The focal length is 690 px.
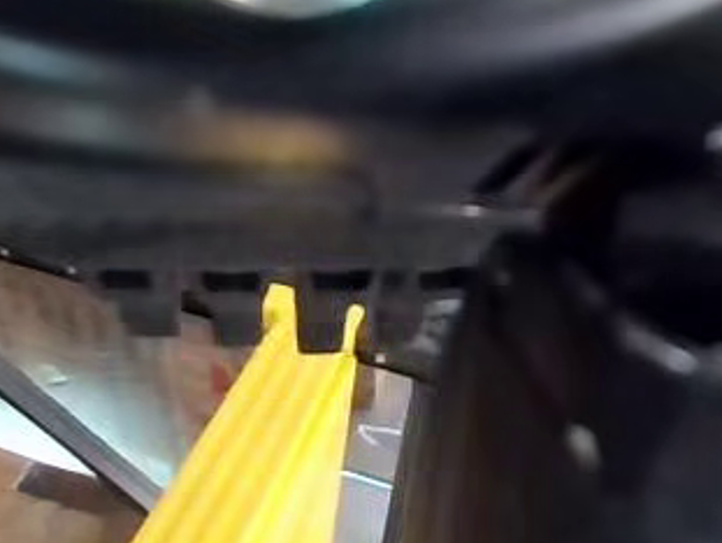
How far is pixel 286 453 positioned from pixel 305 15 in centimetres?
27.9

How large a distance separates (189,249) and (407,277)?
3.5 cm

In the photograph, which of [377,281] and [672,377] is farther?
[377,281]

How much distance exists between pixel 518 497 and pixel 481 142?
0.03m

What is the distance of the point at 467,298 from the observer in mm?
66

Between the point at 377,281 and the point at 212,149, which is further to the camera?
the point at 377,281

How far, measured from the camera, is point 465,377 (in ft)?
0.21

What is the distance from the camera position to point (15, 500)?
0.45m

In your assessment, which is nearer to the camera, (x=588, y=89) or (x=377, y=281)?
(x=588, y=89)

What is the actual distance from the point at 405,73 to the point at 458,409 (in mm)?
29

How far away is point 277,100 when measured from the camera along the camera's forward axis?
0.06 metres

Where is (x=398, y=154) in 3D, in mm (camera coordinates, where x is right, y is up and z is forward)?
(3, 9, 58)

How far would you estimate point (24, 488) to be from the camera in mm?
480

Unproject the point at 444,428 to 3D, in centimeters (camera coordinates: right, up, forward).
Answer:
(0.8, -1.5, 6.6)

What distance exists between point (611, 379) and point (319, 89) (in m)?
0.03

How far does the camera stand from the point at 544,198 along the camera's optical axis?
6.0cm

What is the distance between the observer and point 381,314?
0.362 feet

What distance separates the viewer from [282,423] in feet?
1.05

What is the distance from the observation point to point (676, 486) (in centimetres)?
4.6

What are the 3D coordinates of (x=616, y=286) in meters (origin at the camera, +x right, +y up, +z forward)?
(0.019, -0.001, 0.054)
